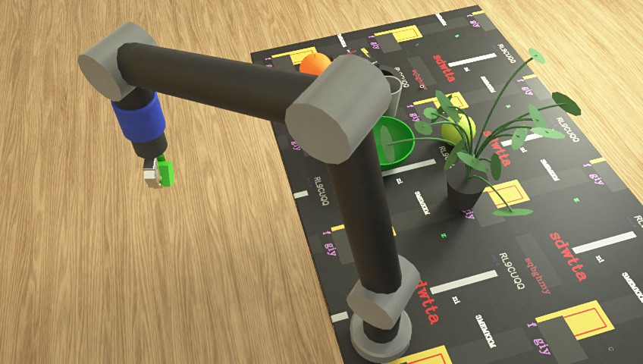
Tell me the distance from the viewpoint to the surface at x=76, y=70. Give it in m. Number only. 2.549
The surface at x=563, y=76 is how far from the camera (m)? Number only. 2.339
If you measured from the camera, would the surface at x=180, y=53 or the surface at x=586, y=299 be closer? surface at x=180, y=53
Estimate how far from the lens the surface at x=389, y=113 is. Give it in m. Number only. 1.264
